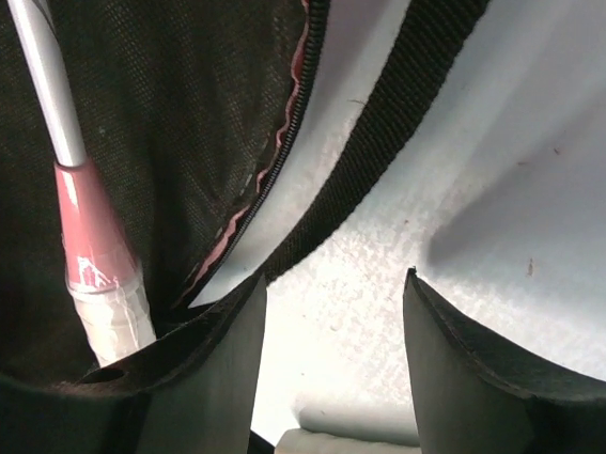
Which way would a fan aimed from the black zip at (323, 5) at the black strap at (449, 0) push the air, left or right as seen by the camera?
right
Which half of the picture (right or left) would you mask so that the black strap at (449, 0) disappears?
right
